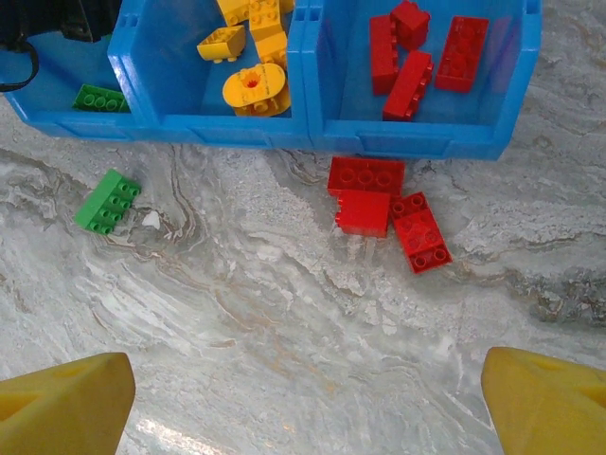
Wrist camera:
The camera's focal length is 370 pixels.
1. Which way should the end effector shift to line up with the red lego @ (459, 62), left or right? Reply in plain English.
Right, no doubt.
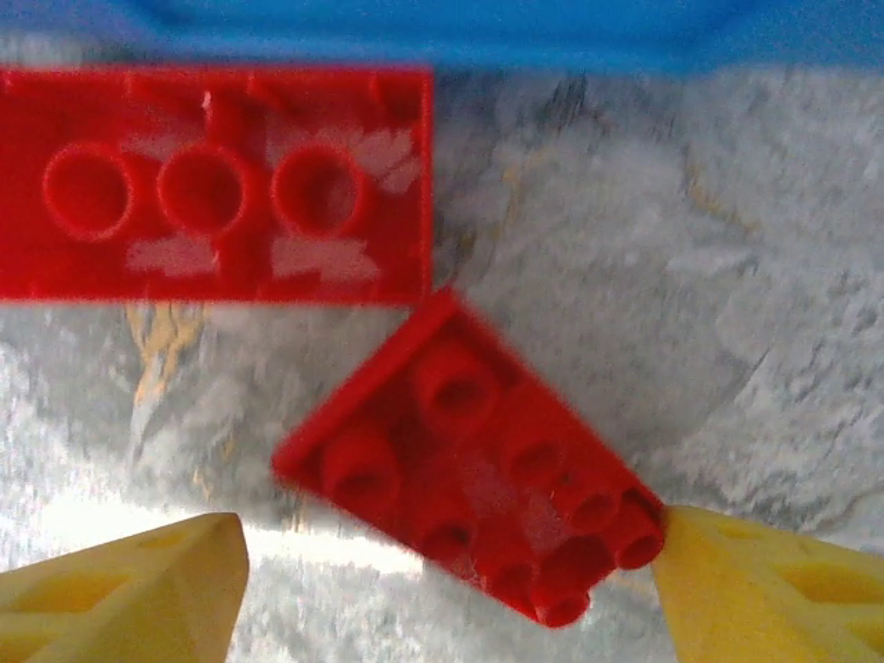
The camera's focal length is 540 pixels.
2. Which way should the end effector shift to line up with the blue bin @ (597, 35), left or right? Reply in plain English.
Right, no doubt.
